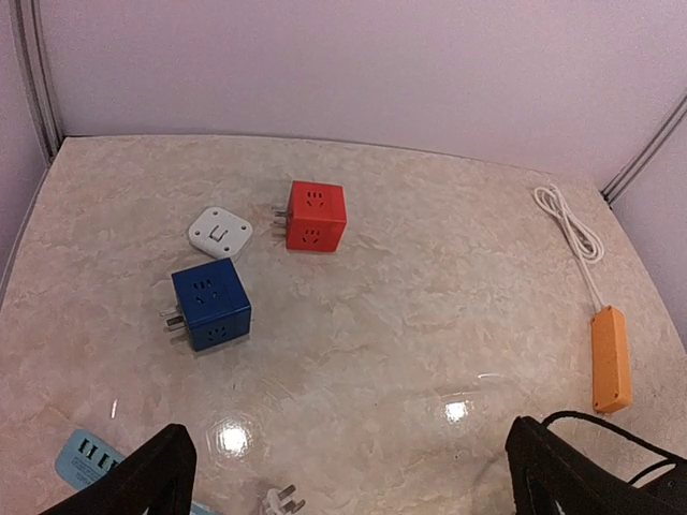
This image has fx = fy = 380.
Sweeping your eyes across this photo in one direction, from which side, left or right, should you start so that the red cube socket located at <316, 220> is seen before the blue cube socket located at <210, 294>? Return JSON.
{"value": "right"}
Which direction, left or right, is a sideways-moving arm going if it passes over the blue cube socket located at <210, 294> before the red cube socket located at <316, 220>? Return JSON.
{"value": "right"}
